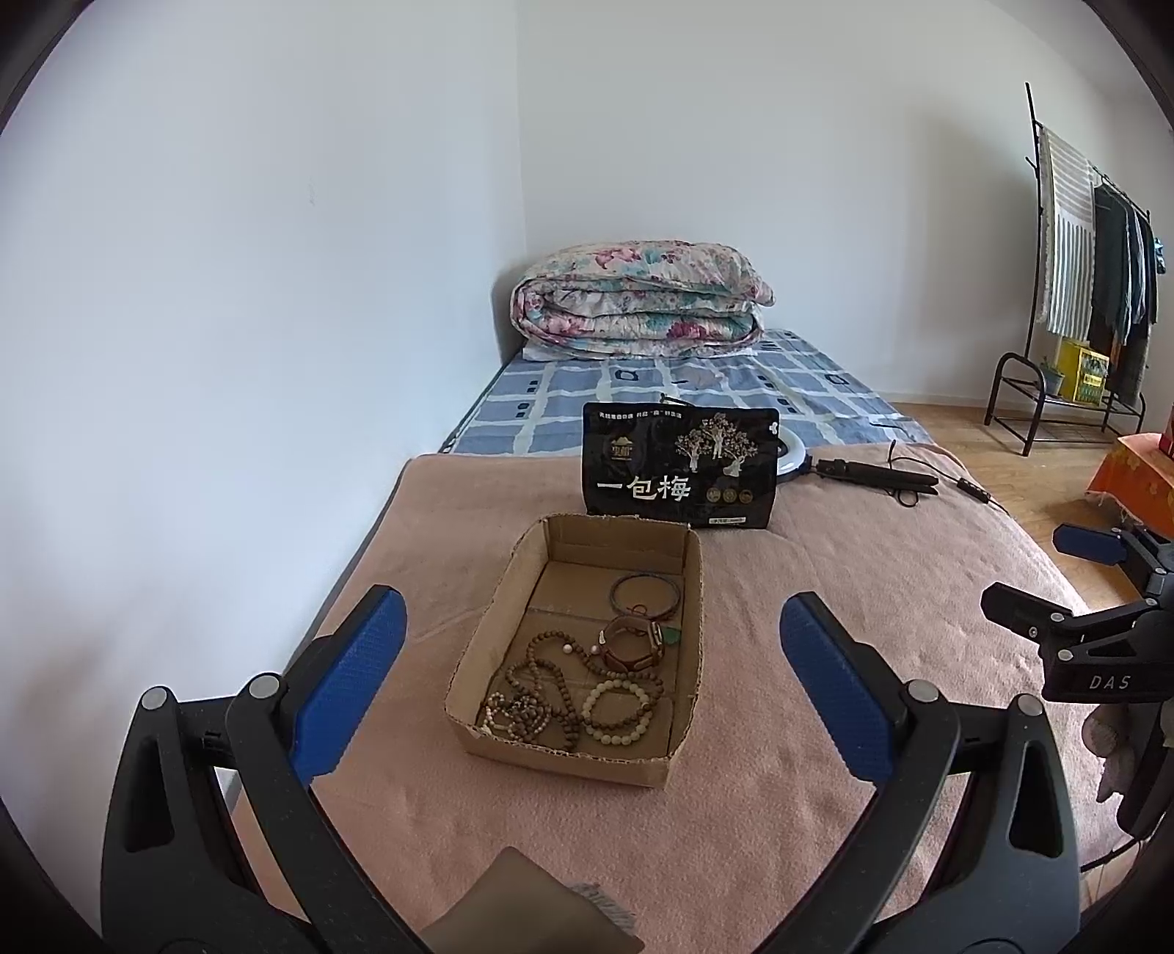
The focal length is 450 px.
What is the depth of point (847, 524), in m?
0.529
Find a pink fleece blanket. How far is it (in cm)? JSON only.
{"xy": [935, 561], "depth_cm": 44.0}
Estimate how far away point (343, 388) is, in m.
0.505
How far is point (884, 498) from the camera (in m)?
0.573
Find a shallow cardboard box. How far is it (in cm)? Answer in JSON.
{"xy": [560, 574], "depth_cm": 47.7}
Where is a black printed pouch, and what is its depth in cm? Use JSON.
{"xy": [690, 465], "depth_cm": 53.0}
